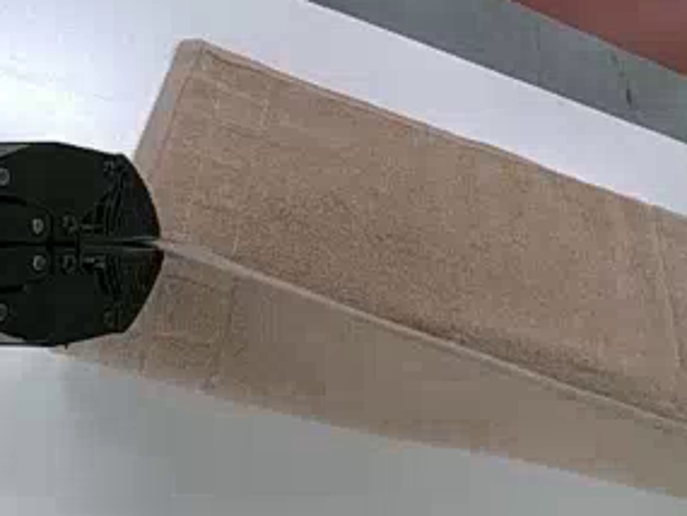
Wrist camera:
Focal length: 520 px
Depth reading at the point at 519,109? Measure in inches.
Roughly 18.1 inches.

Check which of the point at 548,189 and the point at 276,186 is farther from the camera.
The point at 548,189.

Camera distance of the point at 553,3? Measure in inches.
Roughly 84.1 inches.

